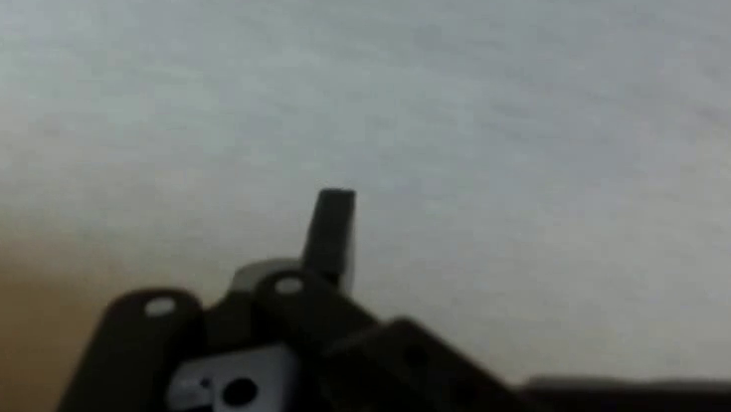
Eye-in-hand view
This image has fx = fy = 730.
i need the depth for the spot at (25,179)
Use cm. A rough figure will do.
It's roughly 33cm from the lens.
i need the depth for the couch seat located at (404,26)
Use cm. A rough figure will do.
It's roughly 26cm from the lens.
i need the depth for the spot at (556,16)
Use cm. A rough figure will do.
It's roughly 25cm from the lens.
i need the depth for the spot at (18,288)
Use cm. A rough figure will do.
It's roughly 36cm from the lens.
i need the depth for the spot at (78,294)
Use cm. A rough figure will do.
It's roughly 36cm from the lens.
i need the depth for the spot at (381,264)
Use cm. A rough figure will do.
It's roughly 32cm from the lens.
